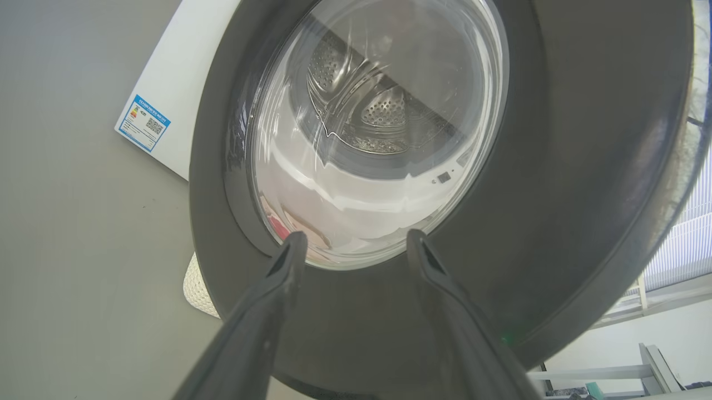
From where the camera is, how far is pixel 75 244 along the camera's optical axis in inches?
16.89

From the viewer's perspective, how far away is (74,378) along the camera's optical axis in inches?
13.68

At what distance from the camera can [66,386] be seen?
33.7 centimetres

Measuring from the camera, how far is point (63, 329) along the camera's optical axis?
365 millimetres

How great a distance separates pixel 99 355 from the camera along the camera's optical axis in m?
0.38

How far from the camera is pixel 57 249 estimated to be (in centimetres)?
40.5

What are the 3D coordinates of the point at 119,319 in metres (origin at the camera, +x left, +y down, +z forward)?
(0.388, 0.205, 0.425)

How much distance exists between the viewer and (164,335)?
46.2 cm

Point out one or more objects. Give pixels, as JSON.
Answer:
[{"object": "blue label", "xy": [143, 123]}]

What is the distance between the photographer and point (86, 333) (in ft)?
1.26
